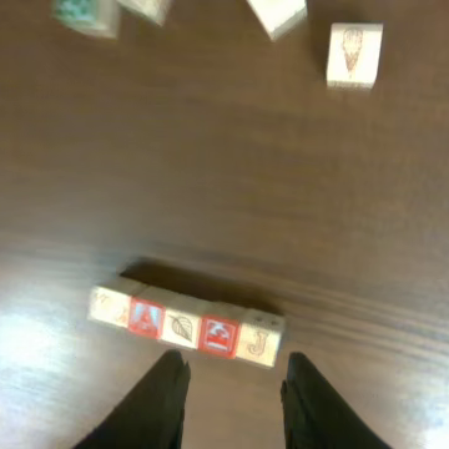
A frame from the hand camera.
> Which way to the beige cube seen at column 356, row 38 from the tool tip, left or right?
Right.
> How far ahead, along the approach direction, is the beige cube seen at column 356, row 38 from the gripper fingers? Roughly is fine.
About 8 in.
